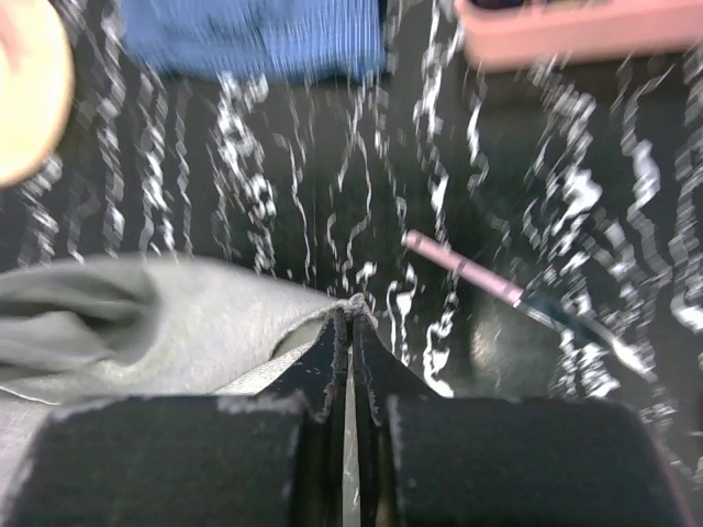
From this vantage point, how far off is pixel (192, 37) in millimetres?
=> approx. 464 mm
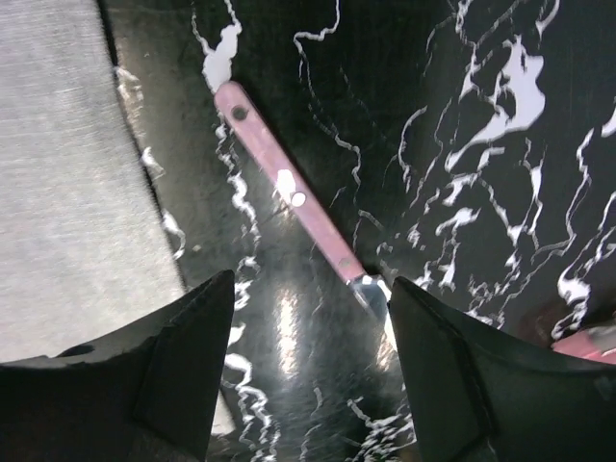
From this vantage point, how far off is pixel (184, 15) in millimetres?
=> approx. 136 mm
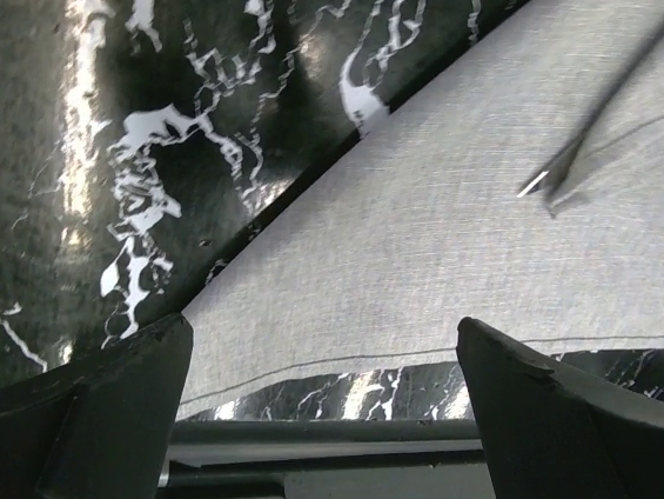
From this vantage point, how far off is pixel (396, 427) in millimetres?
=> approx. 291 mm
